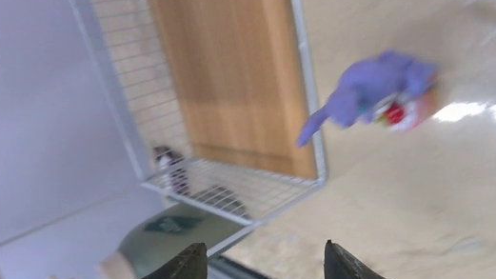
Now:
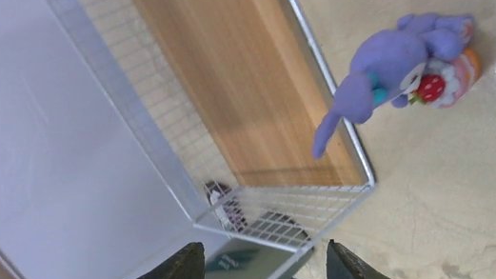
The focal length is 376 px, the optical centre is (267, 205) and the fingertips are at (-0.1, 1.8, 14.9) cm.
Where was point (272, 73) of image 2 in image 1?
[260, 63]
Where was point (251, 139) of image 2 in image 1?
[220, 116]
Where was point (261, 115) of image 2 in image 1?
[237, 97]
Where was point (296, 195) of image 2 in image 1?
[249, 177]
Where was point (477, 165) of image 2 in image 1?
[410, 184]
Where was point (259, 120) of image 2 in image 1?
[234, 101]
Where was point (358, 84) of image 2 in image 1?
[348, 96]
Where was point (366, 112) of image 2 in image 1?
[351, 121]
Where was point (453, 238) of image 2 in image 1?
[376, 240]
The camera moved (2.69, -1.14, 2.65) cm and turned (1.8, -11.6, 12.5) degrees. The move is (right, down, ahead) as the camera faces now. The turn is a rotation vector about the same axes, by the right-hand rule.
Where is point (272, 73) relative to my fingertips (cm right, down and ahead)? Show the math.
In image 1: (260, 63)
Lens distortion: small
With the camera's turn undone = (260, 63) rotated by (-1.8, 11.6, -12.5) degrees = (306, 72)
Disparity in x = 306 - 272 = 34 px
Pixels from centre = 306 - 267 = 39 px
Depth = (focal length * move right - pixels from centre * move ahead) / disparity = (376 * 2.69 - 39 * 2.65) / 34 = (1011.44 - 103.35) / 34 = 908.09 / 34 = 26.7 cm
Right of the camera = (x - centre x) * depth / focal length = (272 - 267) * 26.7 / 376 = 0.4 cm
Down from the camera = (y - centre y) * depth / focal length = (73 - 205) * 26.7 / 376 = -9.4 cm
From the fingertips = (right, down, depth) - fingertips = (0.4, -9.4, 26.7) - (-0.1, 1.8, 14.9) = (0.5, -11.2, 11.8) cm
Is that point where the fingertips would close? no
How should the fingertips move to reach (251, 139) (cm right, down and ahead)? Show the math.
In image 1: (220, 116)
Lens distortion: small
With the camera's turn undone = (220, 116) rotated by (-1.8, 11.6, -12.5) degrees = (279, 133)
Disparity in x = 279 - 251 = 28 px
Pixels from centre = 279 - 267 = 12 px
Depth = (focal length * move right - pixels from centre * move ahead) / disparity = (376 * 2.69 - 12 * 2.65) / 28 = (1011.44 - 31.8) / 28 = 979.64 / 28 = 35.0 cm
Right of the camera = (x - centre x) * depth / focal length = (251 - 267) * 35.0 / 376 = -1.5 cm
Down from the camera = (y - centre y) * depth / focal length = (139 - 205) * 35.0 / 376 = -6.1 cm
From the fingertips = (right, down, depth) - fingertips = (-1.5, -6.1, 35.0) - (-0.1, 1.8, 14.9) = (-1.4, -7.9, 20.1) cm
Is that point where the fingertips would close? no
